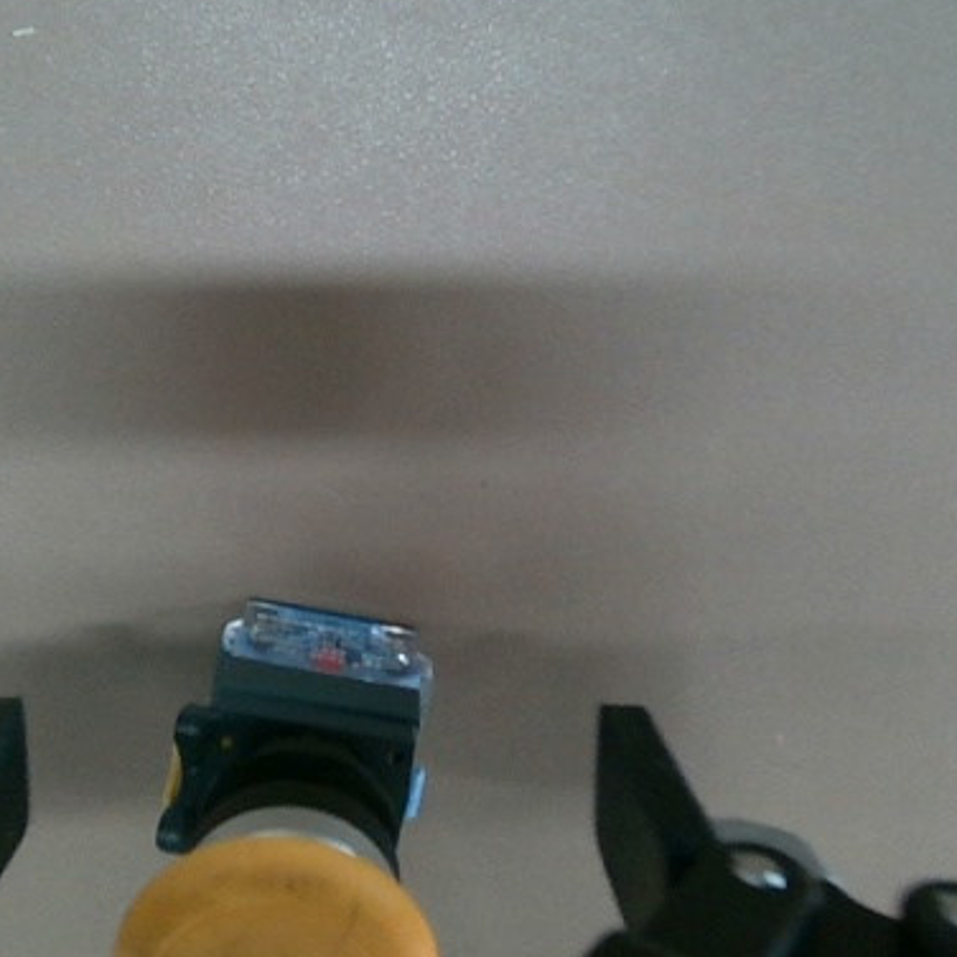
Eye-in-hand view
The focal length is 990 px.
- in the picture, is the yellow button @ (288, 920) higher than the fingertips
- No.
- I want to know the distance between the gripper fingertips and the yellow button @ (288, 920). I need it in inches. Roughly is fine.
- About 2 inches from the yellow button @ (288, 920).
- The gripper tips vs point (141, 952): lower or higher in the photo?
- In the photo, the gripper tips appear higher than point (141, 952).
